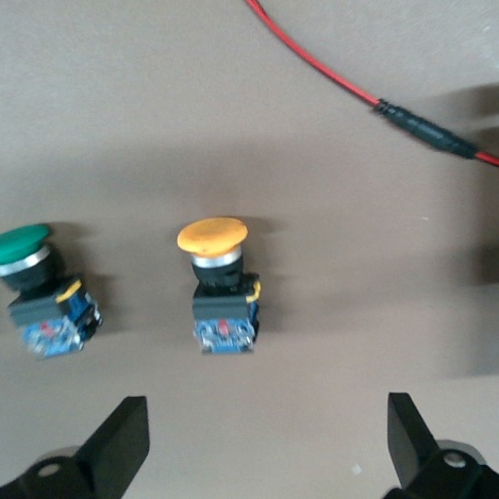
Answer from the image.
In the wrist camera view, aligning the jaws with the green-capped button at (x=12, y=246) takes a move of 15 cm to the left and 6 cm up.
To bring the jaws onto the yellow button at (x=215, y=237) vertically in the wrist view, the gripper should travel 6 cm up.
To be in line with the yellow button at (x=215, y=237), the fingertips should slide 3 cm to the left.
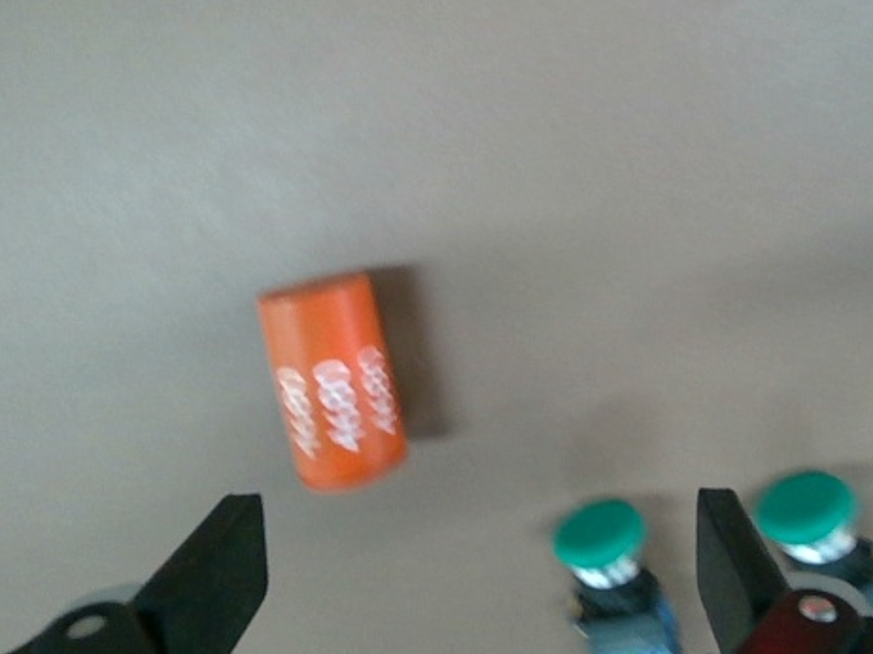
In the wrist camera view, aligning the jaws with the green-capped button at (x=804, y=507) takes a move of 12 cm to the right and 6 cm down.
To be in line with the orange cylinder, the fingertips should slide 7 cm to the left.
